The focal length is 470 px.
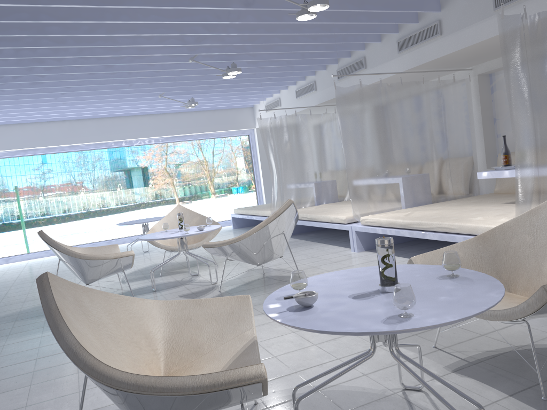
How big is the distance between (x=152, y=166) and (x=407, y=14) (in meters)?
7.37

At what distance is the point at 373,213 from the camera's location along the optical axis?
17.8 feet

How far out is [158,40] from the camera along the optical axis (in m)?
4.88

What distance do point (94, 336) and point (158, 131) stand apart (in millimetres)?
8153

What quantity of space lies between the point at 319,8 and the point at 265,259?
2.13 meters

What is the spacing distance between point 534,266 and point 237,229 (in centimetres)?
721

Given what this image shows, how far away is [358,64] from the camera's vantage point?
644 cm

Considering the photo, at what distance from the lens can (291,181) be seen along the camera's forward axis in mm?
7446

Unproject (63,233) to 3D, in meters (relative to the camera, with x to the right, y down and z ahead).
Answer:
(-4.60, 0.63, 10.37)

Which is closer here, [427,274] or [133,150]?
[427,274]

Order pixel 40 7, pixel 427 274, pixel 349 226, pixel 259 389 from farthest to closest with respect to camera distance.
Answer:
pixel 349 226 > pixel 40 7 > pixel 427 274 > pixel 259 389

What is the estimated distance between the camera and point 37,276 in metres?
6.58

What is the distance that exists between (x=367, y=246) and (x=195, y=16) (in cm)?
298

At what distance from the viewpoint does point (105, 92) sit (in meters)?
6.99

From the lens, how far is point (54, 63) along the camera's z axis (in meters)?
5.14

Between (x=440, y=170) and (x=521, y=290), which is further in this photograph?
(x=440, y=170)

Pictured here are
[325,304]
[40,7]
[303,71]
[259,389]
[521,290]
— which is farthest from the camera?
[303,71]

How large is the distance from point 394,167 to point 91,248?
3.48 m

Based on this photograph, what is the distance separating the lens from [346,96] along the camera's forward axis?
5247 mm

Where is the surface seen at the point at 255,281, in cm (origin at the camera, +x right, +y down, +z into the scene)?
(-17, 73, 449)

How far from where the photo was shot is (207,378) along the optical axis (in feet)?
4.25

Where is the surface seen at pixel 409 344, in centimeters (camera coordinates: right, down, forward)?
(55, 56, 189)

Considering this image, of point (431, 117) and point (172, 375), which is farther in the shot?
point (431, 117)
